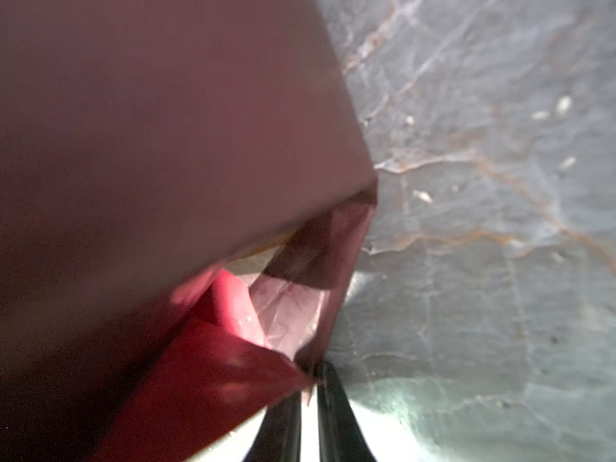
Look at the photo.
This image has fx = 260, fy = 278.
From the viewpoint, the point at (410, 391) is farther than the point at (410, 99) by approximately 2.3 cm.
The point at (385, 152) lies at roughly 6.4 cm from the camera.
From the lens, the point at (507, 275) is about 5.9 cm away.
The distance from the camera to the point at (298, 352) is 9.8 cm.
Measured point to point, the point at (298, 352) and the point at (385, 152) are 7.4 cm apart.
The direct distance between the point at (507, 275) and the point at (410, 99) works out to 4.3 cm.
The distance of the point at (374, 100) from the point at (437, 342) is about 6.2 cm.
